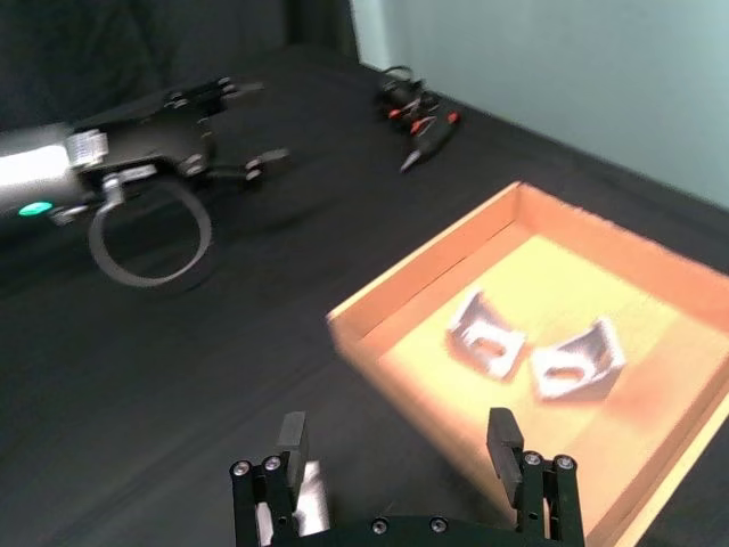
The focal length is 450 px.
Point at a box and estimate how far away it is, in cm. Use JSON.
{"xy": [550, 264], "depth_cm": 36.2}
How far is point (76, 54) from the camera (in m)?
0.707
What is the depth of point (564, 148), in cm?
47.0
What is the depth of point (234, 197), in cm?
47.5
